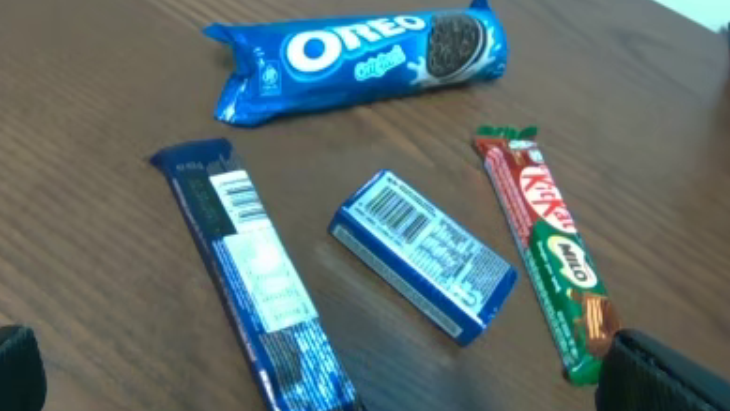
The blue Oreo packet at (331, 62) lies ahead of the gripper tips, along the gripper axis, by 22 cm.
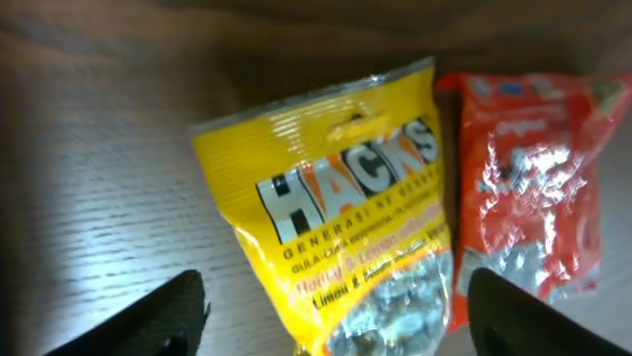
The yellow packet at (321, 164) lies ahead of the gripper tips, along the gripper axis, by 5 cm.
